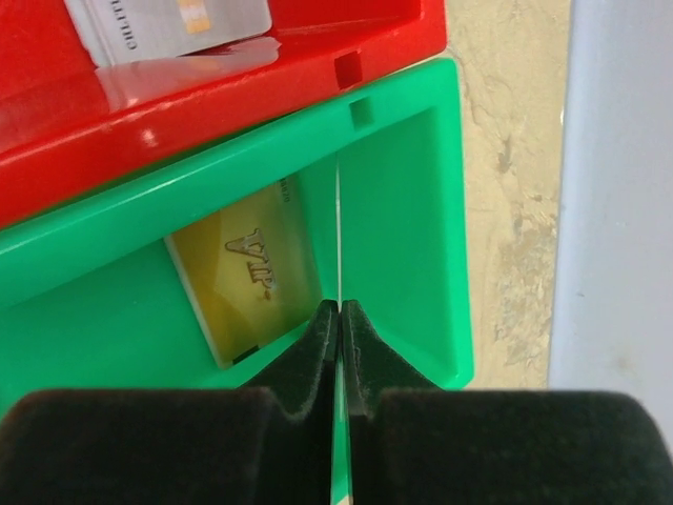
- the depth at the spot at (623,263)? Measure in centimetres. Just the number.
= 36
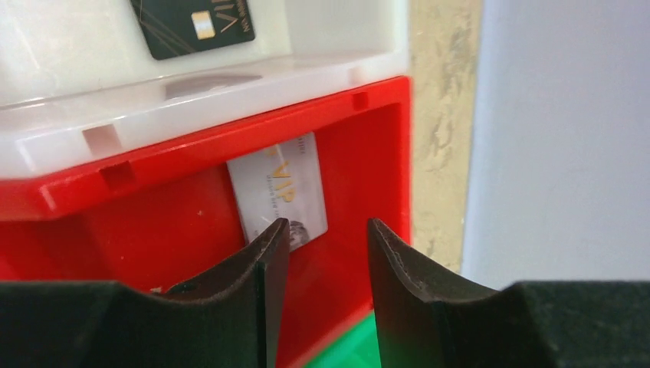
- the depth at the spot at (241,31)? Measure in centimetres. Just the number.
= 17
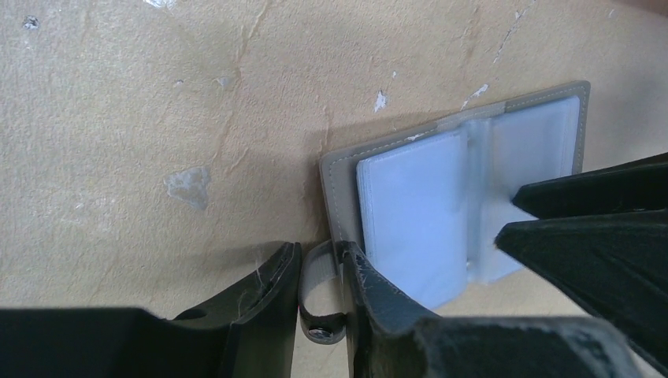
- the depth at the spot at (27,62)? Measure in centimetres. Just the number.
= 10
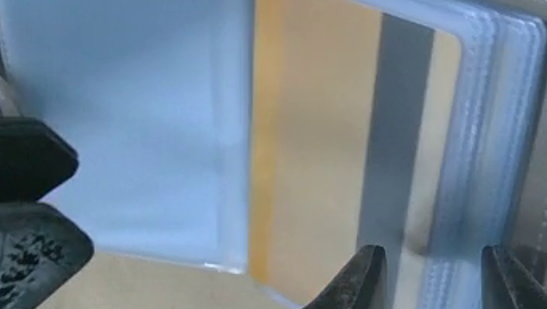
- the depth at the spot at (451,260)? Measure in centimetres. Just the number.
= 15
